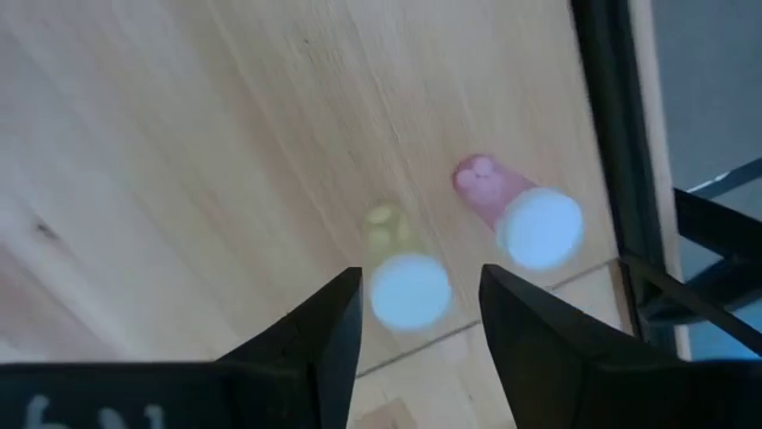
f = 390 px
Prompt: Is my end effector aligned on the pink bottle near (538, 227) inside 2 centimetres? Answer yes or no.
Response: no

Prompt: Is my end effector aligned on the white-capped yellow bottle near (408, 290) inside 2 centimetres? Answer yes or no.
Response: yes

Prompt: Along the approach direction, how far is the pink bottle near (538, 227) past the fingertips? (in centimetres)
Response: ~1.6 centimetres

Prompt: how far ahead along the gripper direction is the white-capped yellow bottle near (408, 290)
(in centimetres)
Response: ~1.1 centimetres

